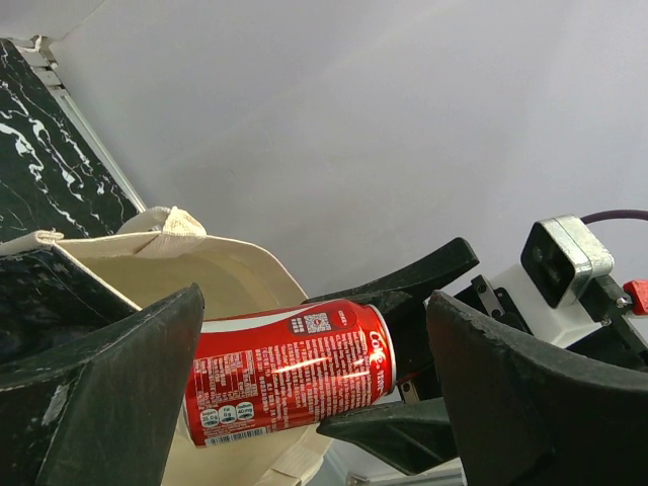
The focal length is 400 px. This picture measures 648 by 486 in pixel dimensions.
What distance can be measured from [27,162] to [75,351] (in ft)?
1.75

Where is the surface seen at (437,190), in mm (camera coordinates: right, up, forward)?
(176, 80, 576)

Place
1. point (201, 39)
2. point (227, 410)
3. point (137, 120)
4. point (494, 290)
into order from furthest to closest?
1. point (137, 120)
2. point (201, 39)
3. point (494, 290)
4. point (227, 410)

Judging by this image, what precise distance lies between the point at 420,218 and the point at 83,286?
490 millimetres

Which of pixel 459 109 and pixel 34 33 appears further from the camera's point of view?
pixel 34 33

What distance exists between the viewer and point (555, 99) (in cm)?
49.8

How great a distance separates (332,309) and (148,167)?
1.846 ft

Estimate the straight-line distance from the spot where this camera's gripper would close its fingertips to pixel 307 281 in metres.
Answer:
0.54

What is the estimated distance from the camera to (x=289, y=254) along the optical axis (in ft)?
2.22

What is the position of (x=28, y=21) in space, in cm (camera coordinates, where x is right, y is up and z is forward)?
(-40.4, 31.5, 55.1)

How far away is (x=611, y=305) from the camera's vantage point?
218 millimetres

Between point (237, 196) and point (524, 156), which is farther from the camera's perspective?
point (237, 196)

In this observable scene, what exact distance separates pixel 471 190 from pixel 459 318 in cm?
49.5

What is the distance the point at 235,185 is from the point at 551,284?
50.8 centimetres

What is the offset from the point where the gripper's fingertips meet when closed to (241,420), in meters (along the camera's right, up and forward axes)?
(-0.034, -0.065, 0.039)

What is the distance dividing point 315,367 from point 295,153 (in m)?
0.46

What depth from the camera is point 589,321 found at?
0.23 m

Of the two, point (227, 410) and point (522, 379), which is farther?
point (227, 410)

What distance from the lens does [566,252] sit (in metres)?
0.21

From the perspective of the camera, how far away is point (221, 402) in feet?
0.61

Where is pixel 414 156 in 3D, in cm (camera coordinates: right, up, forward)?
(14.0, 12.8, 56.6)

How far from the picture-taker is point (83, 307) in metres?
0.21

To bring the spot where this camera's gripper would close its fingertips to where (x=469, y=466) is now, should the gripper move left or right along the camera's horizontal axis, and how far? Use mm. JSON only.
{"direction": "right", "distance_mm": 43}

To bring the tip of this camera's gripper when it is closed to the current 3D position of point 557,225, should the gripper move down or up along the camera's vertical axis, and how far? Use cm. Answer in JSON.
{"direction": "up", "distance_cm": 3.1}

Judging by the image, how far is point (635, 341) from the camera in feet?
0.77

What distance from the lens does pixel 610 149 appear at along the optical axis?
1.646 feet

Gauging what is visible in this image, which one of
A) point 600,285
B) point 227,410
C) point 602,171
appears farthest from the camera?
point 602,171
